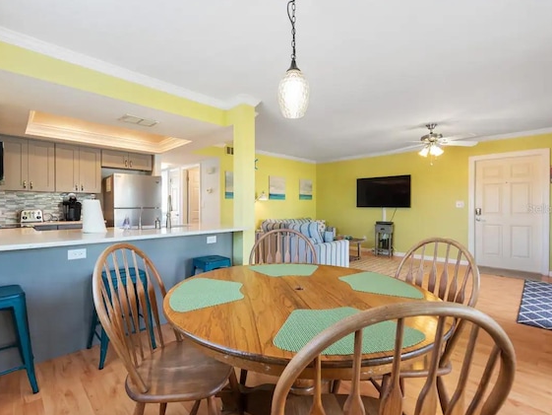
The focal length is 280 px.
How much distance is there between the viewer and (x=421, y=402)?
620mm

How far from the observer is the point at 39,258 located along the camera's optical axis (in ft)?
6.36

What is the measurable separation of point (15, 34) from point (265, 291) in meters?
2.41

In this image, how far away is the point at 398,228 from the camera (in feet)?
20.8

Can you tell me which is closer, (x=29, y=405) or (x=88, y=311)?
(x=29, y=405)

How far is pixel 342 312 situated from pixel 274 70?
2.18m

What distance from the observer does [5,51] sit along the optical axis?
1.87 meters

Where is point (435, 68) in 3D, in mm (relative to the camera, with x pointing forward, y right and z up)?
(2597, 1404, 1228)

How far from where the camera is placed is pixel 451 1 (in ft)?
5.78

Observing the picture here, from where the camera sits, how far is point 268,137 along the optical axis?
197 inches

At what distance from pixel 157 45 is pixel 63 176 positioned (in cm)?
313

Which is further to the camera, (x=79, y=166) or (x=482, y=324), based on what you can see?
(x=79, y=166)

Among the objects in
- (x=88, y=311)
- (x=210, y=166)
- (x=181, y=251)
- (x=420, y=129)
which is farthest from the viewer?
(x=210, y=166)

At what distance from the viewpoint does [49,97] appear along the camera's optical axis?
7.47 ft

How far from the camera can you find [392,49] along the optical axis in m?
2.27

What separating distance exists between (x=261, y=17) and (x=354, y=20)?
61 centimetres

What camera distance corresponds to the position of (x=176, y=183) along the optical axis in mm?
6856

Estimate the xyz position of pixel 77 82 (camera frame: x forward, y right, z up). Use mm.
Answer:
(2159, -1565, 983)

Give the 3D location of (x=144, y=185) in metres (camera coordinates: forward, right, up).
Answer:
(4.60, -2.19, 0.36)

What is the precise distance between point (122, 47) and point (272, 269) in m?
1.97

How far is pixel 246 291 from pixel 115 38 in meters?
2.00

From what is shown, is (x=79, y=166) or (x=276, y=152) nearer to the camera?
(x=79, y=166)

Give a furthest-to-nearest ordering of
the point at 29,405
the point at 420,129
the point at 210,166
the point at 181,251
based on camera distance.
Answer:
the point at 210,166
the point at 420,129
the point at 181,251
the point at 29,405
